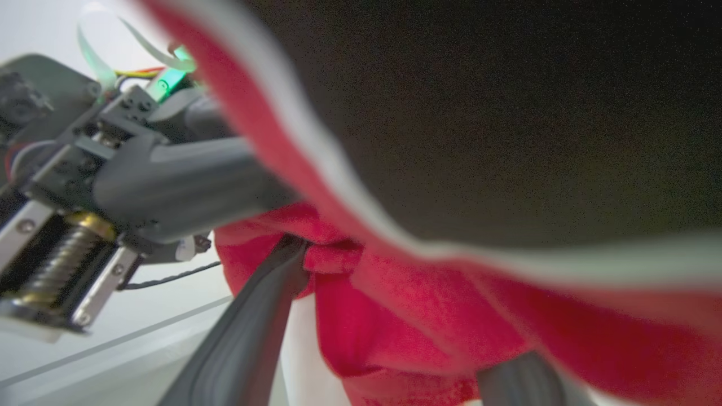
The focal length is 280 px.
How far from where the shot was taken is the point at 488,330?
64 millimetres

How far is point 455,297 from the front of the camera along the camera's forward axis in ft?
0.215

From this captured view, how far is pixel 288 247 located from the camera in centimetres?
8.6

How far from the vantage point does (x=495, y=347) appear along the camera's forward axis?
64mm

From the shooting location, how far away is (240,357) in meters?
0.059
